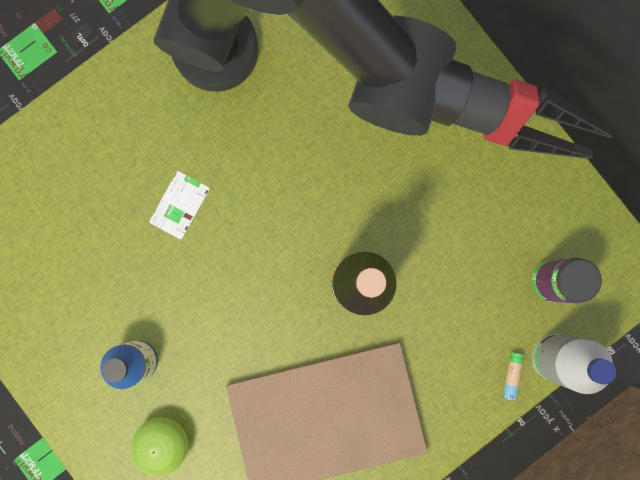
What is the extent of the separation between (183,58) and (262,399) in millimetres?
480

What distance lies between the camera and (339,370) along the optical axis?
1.020 meters

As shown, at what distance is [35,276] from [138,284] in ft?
0.493

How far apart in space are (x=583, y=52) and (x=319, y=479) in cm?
82.7

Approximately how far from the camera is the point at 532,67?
4.722ft

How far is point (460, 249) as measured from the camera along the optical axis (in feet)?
3.449

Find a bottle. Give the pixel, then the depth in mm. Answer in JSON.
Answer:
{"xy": [128, 364], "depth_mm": 937}

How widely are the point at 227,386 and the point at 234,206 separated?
258 millimetres

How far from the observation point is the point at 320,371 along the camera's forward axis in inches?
40.14

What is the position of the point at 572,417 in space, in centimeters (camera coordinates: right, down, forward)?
(59.3, 41.7, 169.9)

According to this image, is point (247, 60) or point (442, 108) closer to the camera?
point (442, 108)

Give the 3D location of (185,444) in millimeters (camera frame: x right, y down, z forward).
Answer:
(-184, 280, 990)

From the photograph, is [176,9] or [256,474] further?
[256,474]

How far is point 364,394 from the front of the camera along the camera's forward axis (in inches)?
40.06

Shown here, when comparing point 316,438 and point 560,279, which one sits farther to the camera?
point 316,438

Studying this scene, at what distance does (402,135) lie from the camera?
3.485ft

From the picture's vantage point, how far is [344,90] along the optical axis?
106.7 cm

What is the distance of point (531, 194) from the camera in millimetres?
1056
